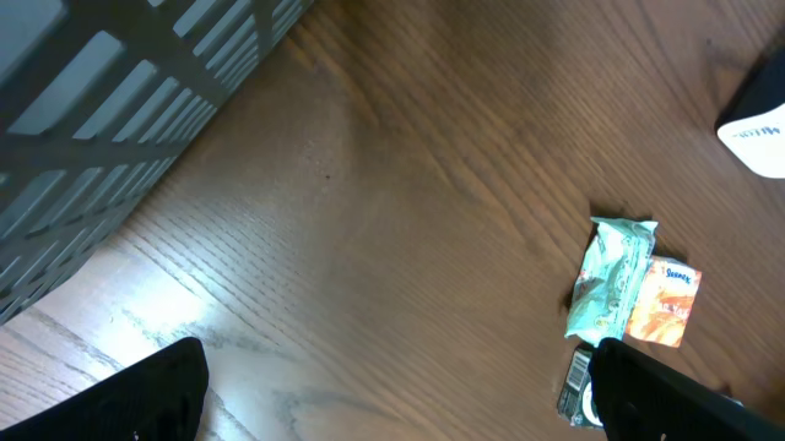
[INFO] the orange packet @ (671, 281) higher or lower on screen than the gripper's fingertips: higher
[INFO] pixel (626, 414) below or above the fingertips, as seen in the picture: below
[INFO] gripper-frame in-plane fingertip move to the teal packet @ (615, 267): 18.4 cm right; 10.9 cm down
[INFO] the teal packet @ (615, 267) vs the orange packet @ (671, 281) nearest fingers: the teal packet
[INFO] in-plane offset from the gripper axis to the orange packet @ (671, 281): 24.4 cm right; 12.9 cm down
